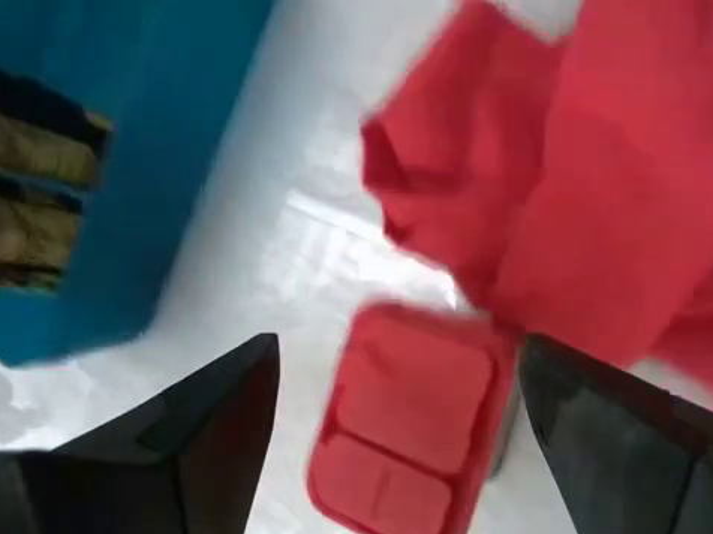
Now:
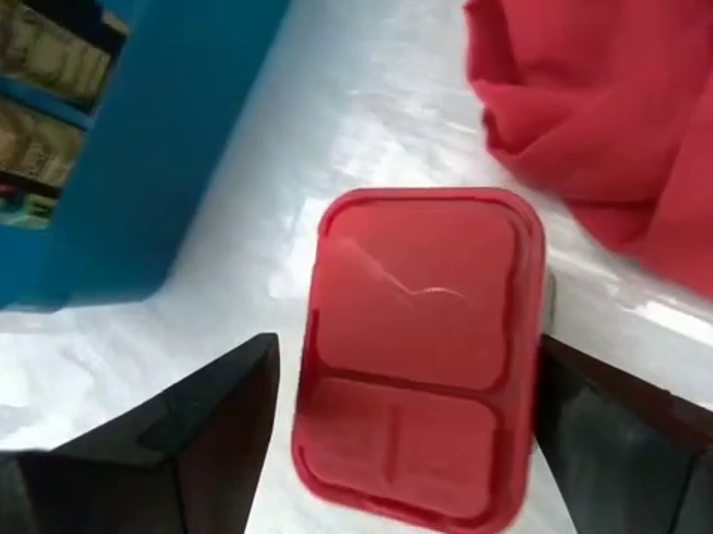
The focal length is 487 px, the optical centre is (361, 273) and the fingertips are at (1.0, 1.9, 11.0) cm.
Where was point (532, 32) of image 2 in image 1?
[412, 148]
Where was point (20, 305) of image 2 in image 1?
[35, 360]
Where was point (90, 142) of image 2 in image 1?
[85, 229]
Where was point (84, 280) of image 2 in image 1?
[83, 331]
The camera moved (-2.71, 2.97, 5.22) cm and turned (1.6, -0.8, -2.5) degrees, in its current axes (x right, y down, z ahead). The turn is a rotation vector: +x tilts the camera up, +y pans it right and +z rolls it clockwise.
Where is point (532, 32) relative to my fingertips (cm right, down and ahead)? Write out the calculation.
Match in image 1: (412, 148)
Lens distortion: small
Corrected for the turn = (412, 148) rotated by (-1.6, 0.8, 2.5) degrees = (424, 165)
Disparity in y = 165 - 32 = 133 px
Pixels from centre = 165 - 273 = -108 px
Depth = (focal length * move down - pixels from centre * move ahead) / disparity = (487 * 2.97 - (-108) * 5.22) / 133 = (1446.39 - (-563.76)) / 133 = 2010.15 / 133 = 15.1 cm
Right of the camera ~ 5.4 cm
Down from the camera ~ -7.6 cm
Offset = (right, down, depth) - fingertips = (5.4, -7.6, 15.1) - (1.0, 1.9, 11.0) = (4.4, -9.5, 4.1) cm
If I closed now, would that point be between the fingertips? no
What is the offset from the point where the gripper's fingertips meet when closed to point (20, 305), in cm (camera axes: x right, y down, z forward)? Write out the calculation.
Match in image 1: (35, 360)
Lens distortion: small
Corrected for the turn = (35, 360) rotated by (-1.6, 0.8, 2.5) degrees = (39, 359)
Disparity in y = 359 - 305 = 54 px
Pixels from centre = 359 - 273 = 86 px
Depth = (focal length * move down - pixels from centre * move ahead) / disparity = (487 * 2.97 - 86 * 5.22) / 54 = (1446.39 - 448.92) / 54 = 997.47 / 54 = 18.5 cm
Right of the camera = (x - centre x) * depth / focal length = (20 - 361) * 18.5 / 487 = -13.0 cm
Down from the camera = (y - centre y) * depth / focal length = (305 - 273) * 18.5 / 487 = 1.2 cm
Offset = (right, down, depth) - fingertips = (-13.0, 1.2, 18.5) - (1.0, 1.9, 11.0) = (-14.0, -0.7, 7.5) cm
If I closed now, would that point be between the fingertips? no
